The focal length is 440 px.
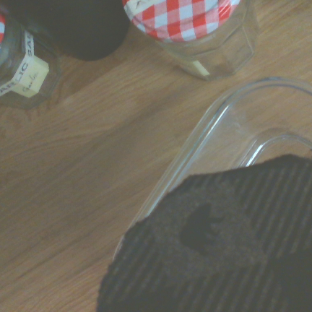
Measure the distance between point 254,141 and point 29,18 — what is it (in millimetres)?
186

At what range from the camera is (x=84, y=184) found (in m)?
0.37

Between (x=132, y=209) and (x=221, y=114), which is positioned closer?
(x=221, y=114)

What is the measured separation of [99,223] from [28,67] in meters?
0.14

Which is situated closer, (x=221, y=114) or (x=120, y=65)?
(x=221, y=114)

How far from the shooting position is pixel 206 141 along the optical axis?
26.5 centimetres

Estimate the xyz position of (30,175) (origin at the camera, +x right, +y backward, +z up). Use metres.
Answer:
(-0.111, -0.393, -0.017)

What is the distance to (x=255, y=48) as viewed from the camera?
338 millimetres

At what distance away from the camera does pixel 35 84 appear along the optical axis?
0.38 metres

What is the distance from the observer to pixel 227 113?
26.3 centimetres

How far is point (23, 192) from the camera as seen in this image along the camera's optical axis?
39.2 centimetres

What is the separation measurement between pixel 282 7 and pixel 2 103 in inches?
9.81

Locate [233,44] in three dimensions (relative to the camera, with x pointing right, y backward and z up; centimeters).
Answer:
(5.4, -30.2, 7.8)

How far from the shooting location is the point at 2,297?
1.232 ft

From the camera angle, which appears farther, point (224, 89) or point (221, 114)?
point (224, 89)

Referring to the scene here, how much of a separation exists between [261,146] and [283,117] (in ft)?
0.09

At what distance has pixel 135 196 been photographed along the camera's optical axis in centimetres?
34.9
